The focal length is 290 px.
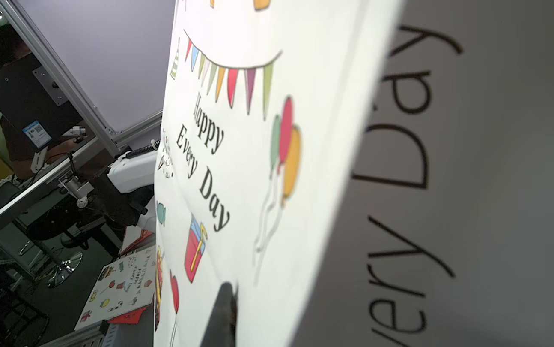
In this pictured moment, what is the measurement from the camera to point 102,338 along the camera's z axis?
776 mm

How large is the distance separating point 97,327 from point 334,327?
95.2 cm

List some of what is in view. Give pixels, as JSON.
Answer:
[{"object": "bag", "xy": [332, 110]}]

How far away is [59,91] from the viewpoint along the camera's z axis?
0.754 metres

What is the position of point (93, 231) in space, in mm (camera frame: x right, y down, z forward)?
(-952, 277, 1393)

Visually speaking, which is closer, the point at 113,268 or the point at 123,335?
the point at 123,335

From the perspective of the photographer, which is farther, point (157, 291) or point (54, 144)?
point (54, 144)

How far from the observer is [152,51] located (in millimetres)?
671

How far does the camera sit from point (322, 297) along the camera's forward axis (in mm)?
96

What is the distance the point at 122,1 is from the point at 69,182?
0.538 meters

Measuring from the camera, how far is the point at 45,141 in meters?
0.761

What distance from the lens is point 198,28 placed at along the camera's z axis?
133 millimetres

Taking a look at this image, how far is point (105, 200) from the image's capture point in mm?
496

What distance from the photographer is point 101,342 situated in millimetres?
763

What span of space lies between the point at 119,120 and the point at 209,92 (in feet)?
2.537

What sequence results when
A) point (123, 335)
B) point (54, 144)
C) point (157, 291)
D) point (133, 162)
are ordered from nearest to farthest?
1. point (123, 335)
2. point (157, 291)
3. point (133, 162)
4. point (54, 144)

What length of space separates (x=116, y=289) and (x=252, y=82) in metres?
1.008

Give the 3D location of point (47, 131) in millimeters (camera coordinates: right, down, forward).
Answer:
(-689, -115, 757)
